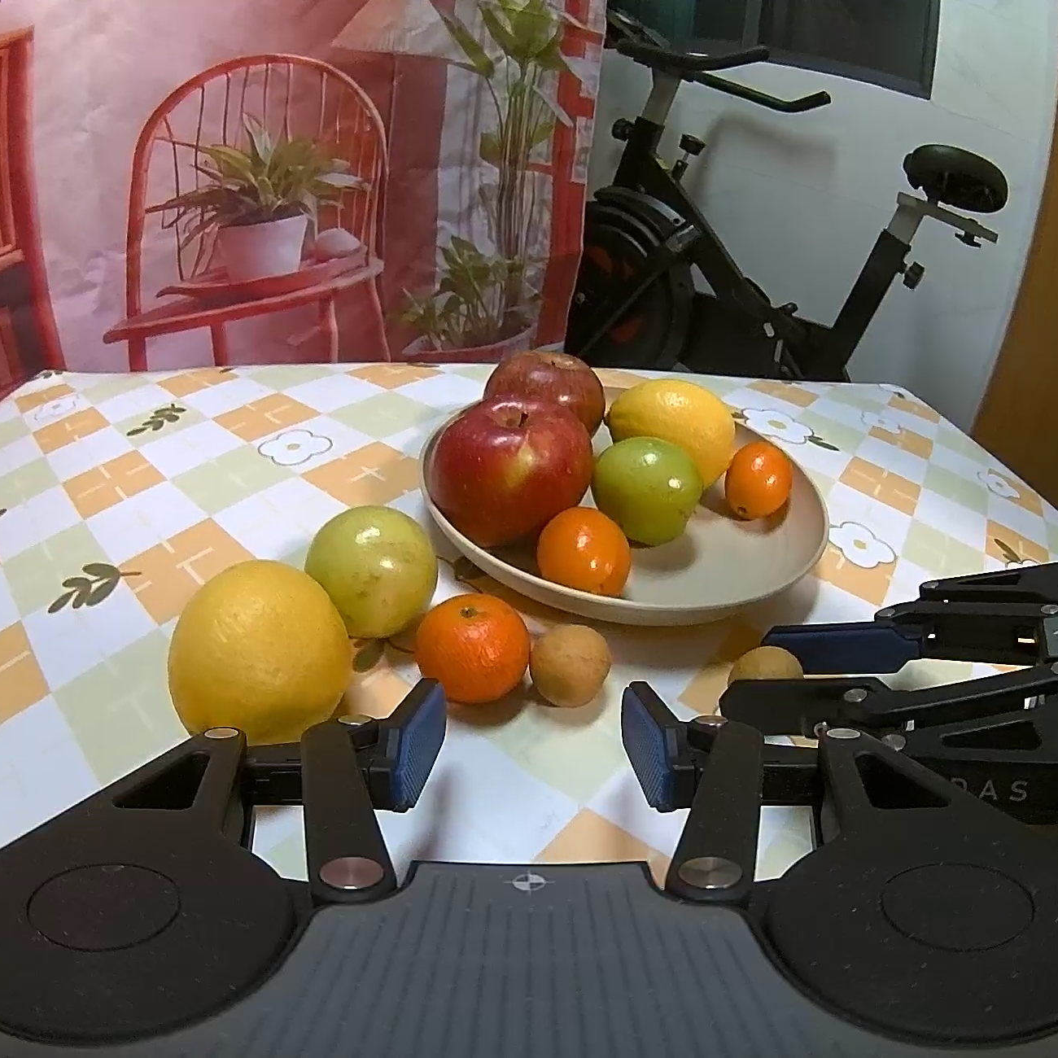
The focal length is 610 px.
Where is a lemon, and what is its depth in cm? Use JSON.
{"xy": [260, 659], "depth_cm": 14.8}
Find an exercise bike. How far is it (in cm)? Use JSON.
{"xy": [640, 310], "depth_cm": 126.1}
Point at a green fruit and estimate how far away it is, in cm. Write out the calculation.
Pixel: (649, 487)
Edges: (595, 462), (693, 512)
Span in pixels = √((693 - 595)² + (512 - 462)²) = 110 px
True span ≈ 4.6 cm
Depth = focal length · true span / span in pixels = 610 · 4.6 / 110 = 25.5 cm
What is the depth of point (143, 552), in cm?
24.3
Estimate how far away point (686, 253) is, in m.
1.137
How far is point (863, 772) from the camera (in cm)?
8.3
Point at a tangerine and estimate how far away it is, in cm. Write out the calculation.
Pixel: (472, 644)
Edges: (431, 608), (516, 685)
Span in pixels = √((516 - 431)² + (685 - 608)²) = 115 px
True span ≈ 3.7 cm
Depth = focal length · true span / span in pixels = 610 · 3.7 / 115 = 19.6 cm
